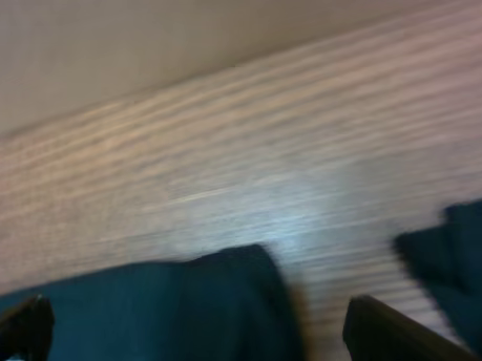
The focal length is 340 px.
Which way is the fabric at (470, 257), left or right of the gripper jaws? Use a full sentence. Relative to the end effector, the fabric at (470, 257) falls on the right.
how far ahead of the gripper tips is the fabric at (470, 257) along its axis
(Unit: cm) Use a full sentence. The fingertips would draw level with the fabric at (470, 257) after a forward move of 5.5 cm.
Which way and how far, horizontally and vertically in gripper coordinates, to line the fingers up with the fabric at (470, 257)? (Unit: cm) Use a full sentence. The alignment correction needed for the fabric at (470, 257) in gripper coordinates is 12.3 cm right and 2.1 cm down.
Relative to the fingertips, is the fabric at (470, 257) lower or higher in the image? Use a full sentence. The fabric at (470, 257) is higher in the image.
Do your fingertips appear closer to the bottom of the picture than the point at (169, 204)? Yes.
